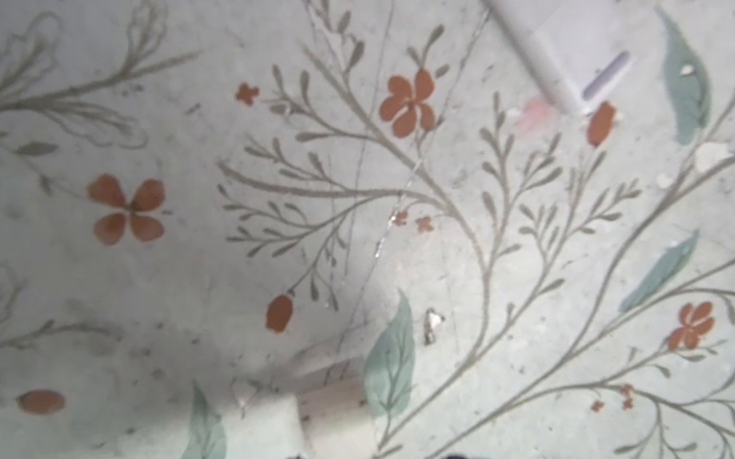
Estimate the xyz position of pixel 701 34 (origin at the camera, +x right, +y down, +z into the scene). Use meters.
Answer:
(0.076, -0.042, 0.107)

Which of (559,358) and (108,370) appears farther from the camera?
(559,358)

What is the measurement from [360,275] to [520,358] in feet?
0.158

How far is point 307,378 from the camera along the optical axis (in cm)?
11.3

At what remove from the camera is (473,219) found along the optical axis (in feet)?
0.360

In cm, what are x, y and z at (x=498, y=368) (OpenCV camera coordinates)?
(3.3, 3.3, 12.3)

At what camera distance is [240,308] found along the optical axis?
105 millimetres

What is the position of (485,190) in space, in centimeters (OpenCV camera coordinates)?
(2.6, -0.8, 10.8)

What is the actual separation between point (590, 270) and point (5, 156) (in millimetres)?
125

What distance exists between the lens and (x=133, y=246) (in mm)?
97

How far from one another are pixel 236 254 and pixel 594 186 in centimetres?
8.3

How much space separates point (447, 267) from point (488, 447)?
51 mm

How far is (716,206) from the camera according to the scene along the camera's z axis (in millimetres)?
123

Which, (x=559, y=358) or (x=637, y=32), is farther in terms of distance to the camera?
(x=559, y=358)

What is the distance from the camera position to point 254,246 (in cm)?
10.1

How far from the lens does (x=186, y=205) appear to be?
96 millimetres

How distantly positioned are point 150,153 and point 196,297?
28mm

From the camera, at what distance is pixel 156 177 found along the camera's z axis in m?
0.094

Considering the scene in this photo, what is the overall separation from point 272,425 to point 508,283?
6.3 cm

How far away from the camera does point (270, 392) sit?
0.112 m

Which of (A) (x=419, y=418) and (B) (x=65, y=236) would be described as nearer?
(B) (x=65, y=236)
